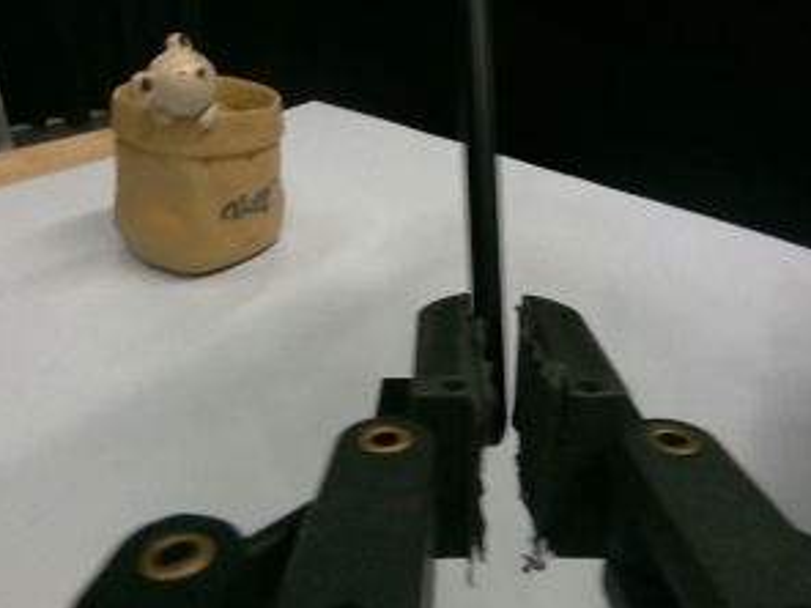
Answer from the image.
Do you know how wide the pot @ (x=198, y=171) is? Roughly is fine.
about 7 cm
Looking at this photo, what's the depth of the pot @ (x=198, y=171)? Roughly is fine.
about 27 cm
